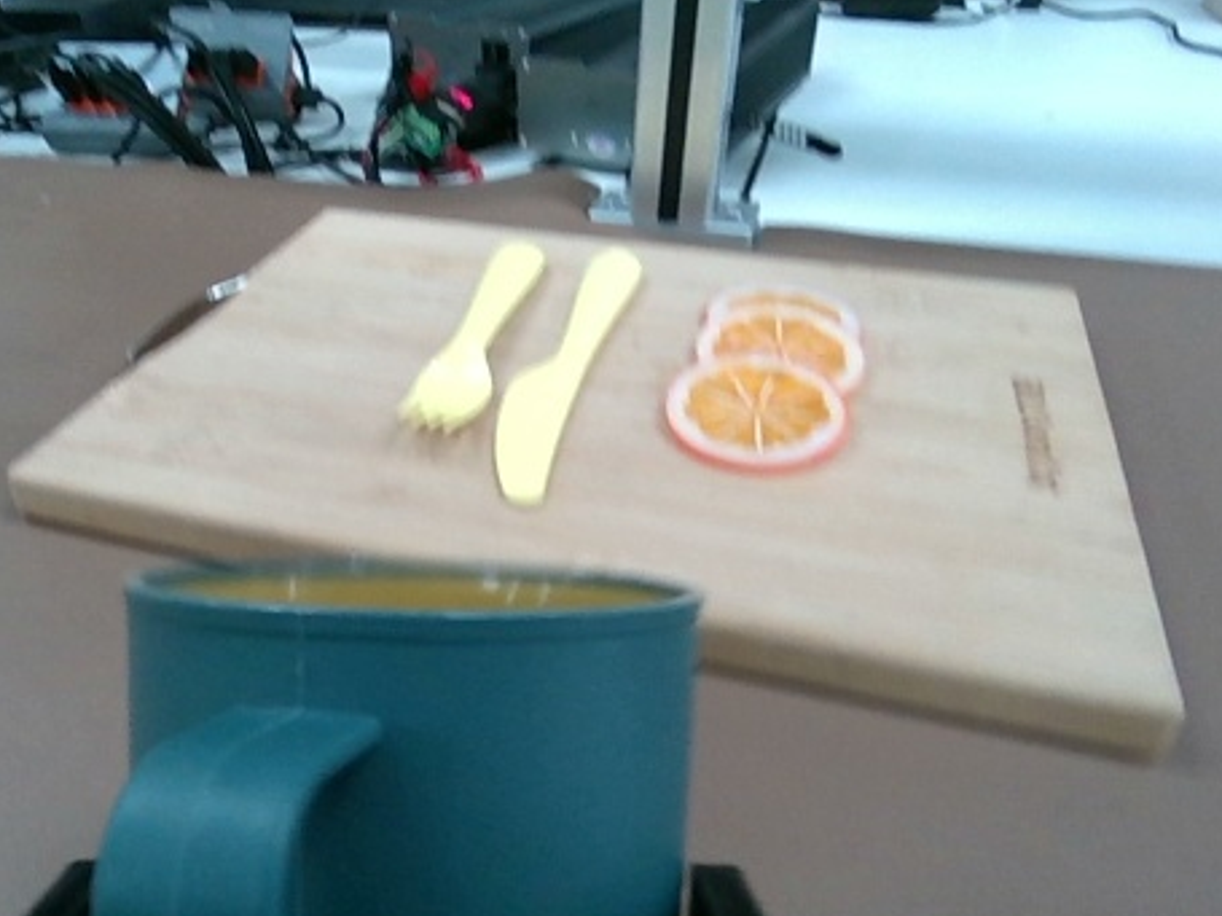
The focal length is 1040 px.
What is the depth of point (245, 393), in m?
0.361
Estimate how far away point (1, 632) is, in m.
0.290
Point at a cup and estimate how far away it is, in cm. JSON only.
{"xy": [388, 887], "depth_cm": 11.5}
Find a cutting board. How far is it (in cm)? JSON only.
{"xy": [954, 568], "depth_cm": 27.7}
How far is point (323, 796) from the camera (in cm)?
11.4
